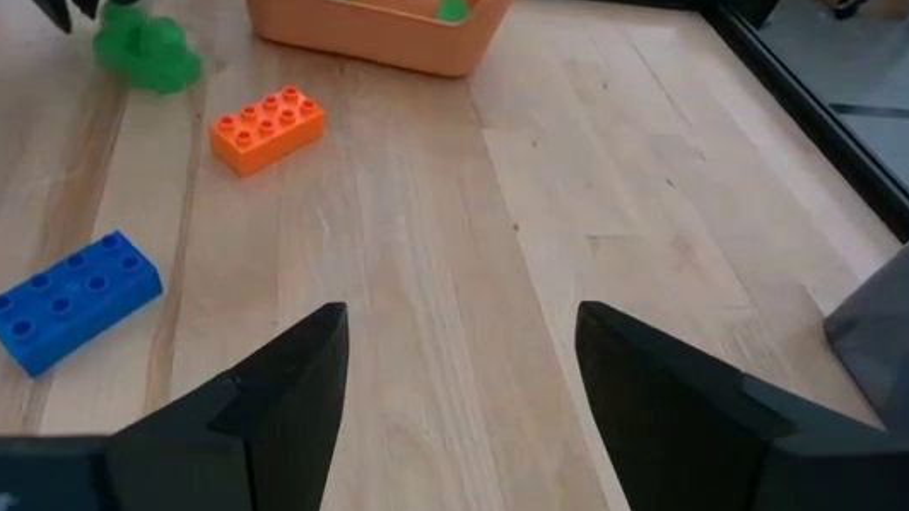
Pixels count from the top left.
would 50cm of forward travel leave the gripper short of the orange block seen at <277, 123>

no

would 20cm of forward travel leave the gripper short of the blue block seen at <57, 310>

no

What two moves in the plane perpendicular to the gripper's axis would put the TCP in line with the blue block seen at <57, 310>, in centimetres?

left 15.9cm, down 5.7cm

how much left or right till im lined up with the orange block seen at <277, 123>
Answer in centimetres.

left 8.9cm

